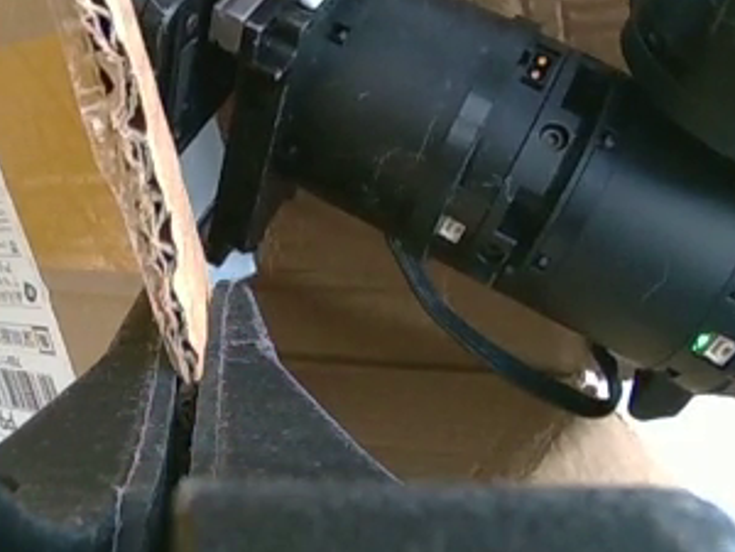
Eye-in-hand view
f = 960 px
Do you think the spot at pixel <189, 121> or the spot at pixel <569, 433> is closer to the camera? The spot at pixel <189, 121>, it seems.
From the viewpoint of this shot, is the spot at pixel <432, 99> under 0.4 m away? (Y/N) Y.
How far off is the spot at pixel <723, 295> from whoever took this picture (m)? That's 0.194 m.
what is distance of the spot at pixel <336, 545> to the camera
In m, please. 0.034 m, roughly.
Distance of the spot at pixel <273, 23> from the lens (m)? It's 0.178 m away.
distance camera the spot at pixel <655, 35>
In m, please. About 0.179 m from the camera.
